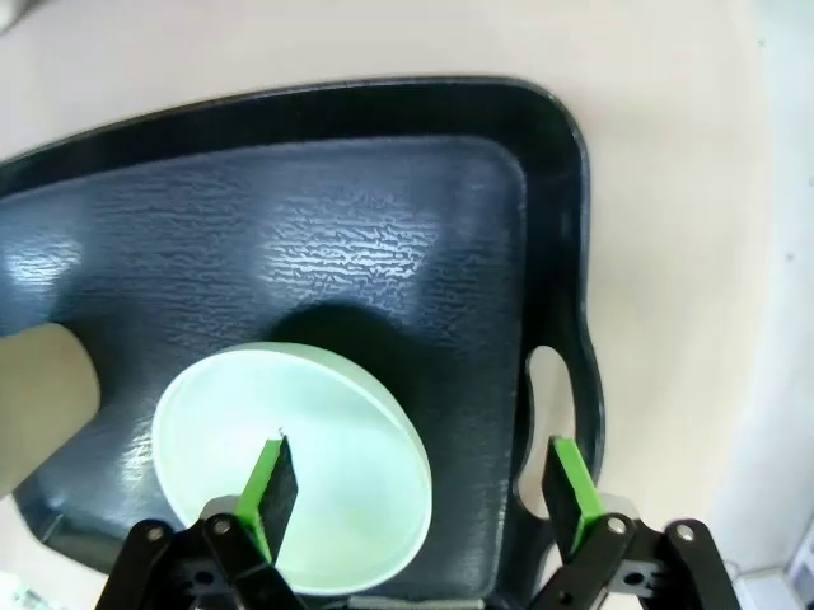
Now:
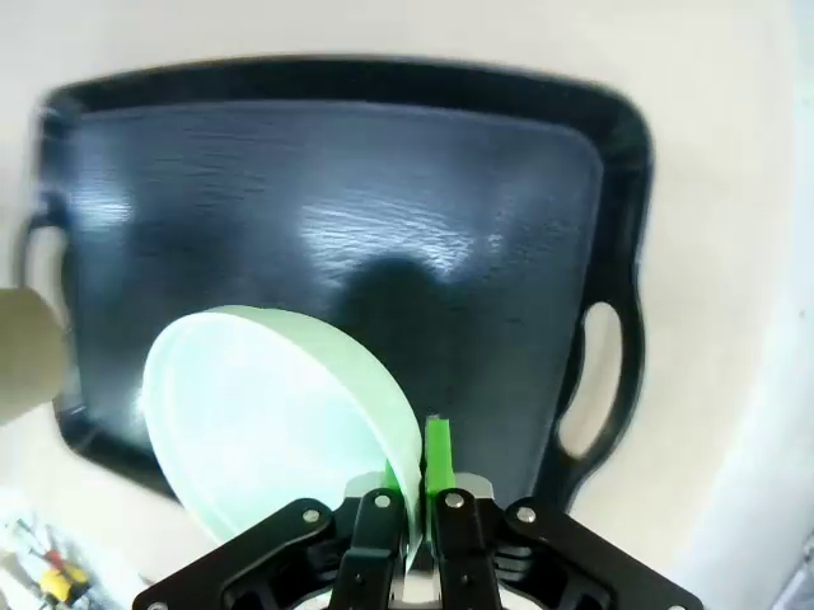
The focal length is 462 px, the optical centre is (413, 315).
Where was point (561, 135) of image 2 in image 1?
[467, 148]
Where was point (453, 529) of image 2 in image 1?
on the gripper
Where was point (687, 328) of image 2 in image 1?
[657, 355]
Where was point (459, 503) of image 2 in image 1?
on the gripper
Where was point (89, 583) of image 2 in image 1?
out of view
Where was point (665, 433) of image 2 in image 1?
[644, 470]
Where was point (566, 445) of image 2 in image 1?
[528, 504]
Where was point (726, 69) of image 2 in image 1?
[673, 28]
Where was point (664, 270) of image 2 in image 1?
[621, 292]
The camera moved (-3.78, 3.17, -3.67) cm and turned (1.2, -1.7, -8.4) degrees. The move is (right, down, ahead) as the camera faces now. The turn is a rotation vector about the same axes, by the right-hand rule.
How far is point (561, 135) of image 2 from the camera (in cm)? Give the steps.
Same point in image 1: (467, 148)
Lens distortion: too large to triangulate
Estimated depth: about 20.9 cm
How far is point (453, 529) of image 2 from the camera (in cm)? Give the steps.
Same point in image 1: it moves with the camera, so can't triangulate
Estimated depth: about 9.6 cm
